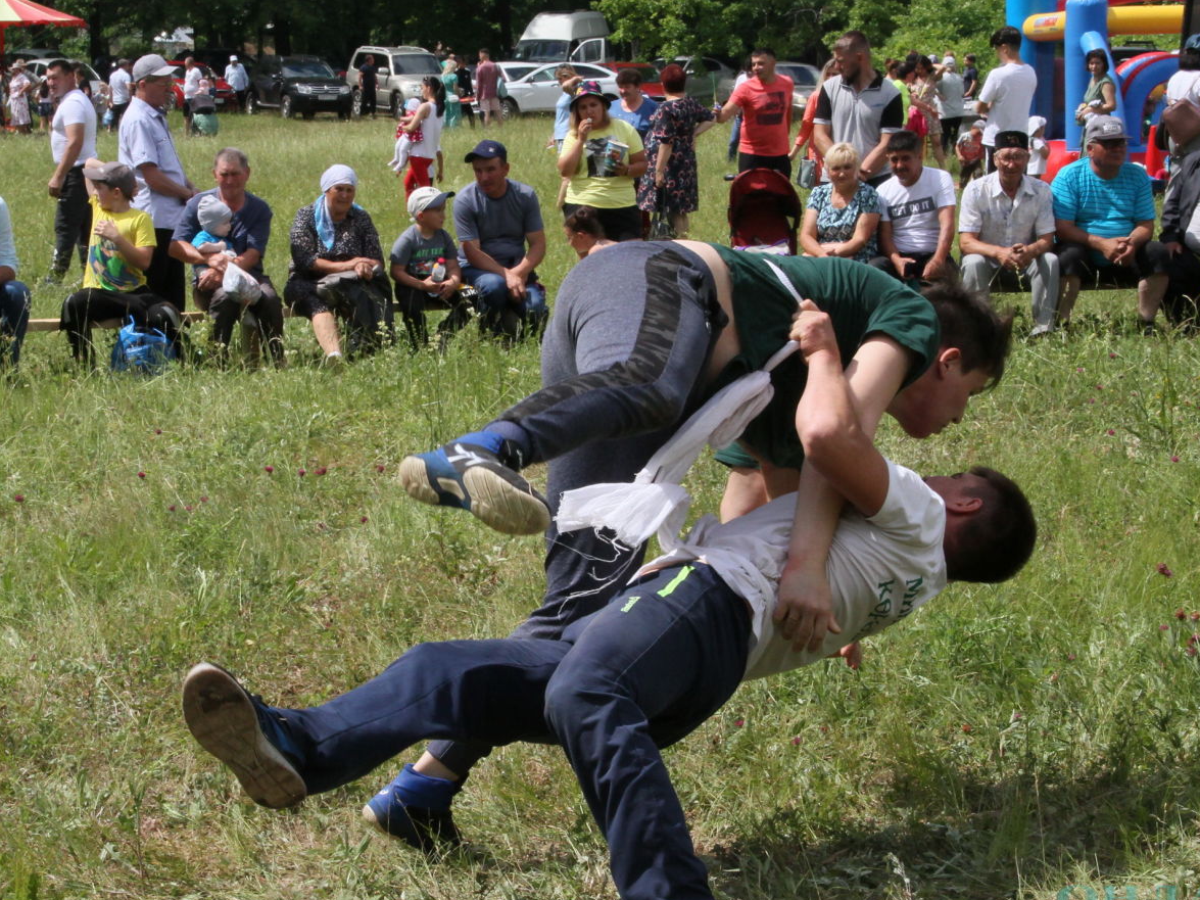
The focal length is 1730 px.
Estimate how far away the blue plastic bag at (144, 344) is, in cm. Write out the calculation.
Edges: (110, 354), (174, 354)
True span ≈ 34.6 cm
Span in the image = 174 - 110 = 64 px
Distance = focal length × true span / span in the image = 1730 × 34.6 / 64 = 935.3 cm
